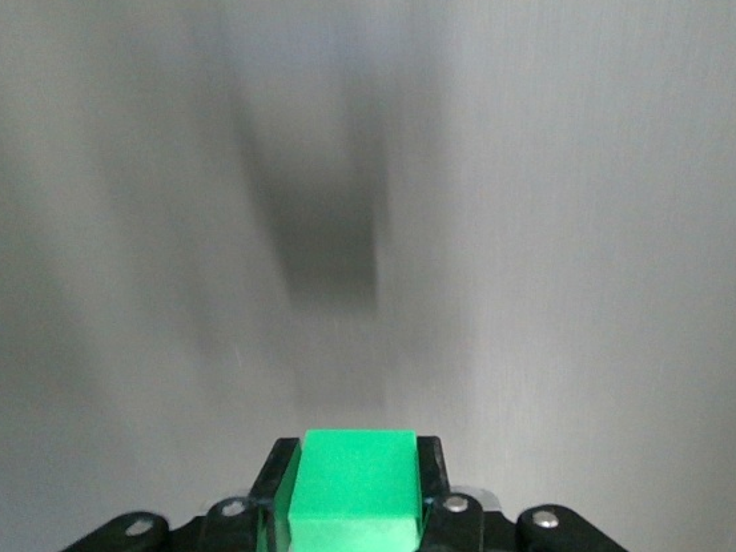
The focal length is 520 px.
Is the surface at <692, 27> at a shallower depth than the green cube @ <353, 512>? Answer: no
